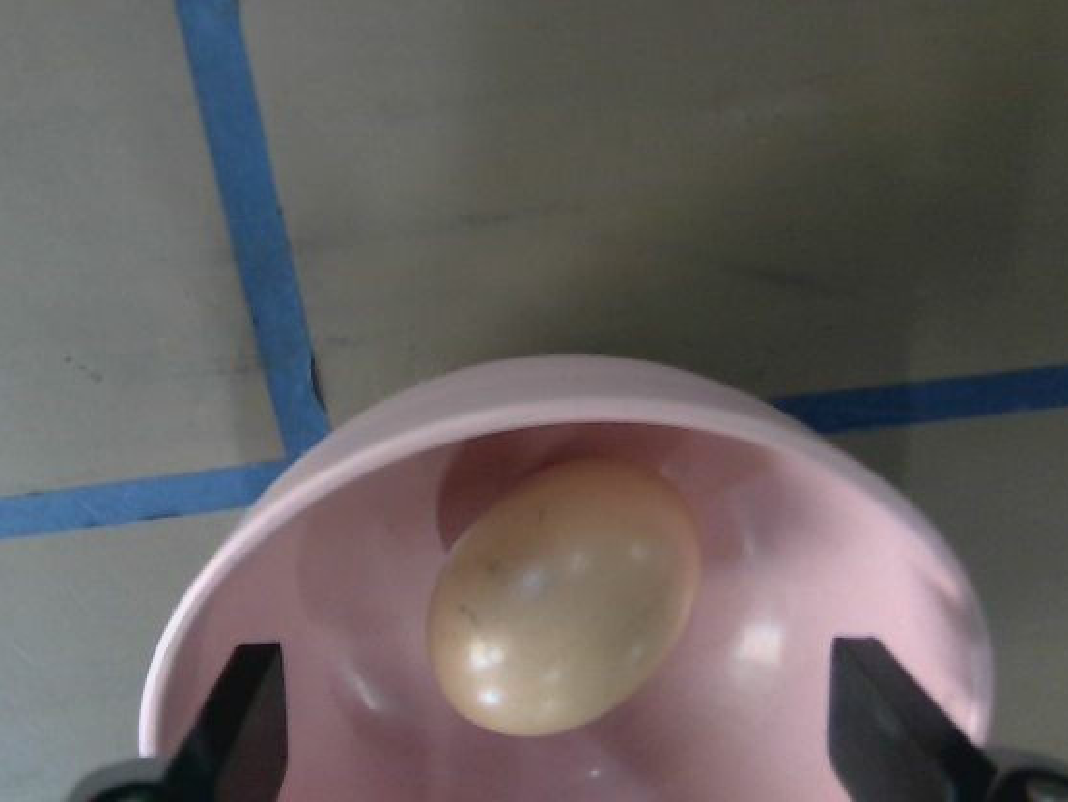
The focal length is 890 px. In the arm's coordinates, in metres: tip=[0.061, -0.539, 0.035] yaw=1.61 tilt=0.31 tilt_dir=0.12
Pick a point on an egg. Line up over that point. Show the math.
Egg: pixel (564, 590)
Spot straight below the gripper: (548, 641)
Gap right in the image: about 0.003 m
Gap up in the image: about 0.009 m
Image right, in the arm's axes = (cos(yaw), sin(yaw)) = (cos(1.61), sin(1.61)) = (-0.039, 0.999)
Image up, in the arm's axes = (-sin(yaw), cos(yaw)) = (-0.999, -0.039)
Move = gap right * image right + gap up * image up = 0.003 * (-0.039, 0.999) + 0.009 * (-0.999, -0.039) = (-0.009, 0.003) m
Goal = tip + move = (0.061, -0.539) + (-0.009, 0.003) = (0.052, -0.536) m
Distance to move = sqrt((-0.009)^2 + 0.003^2) = 0.009 m
Lined up before moving (within 0.02 m)? 0.009 < 0.02, so yes
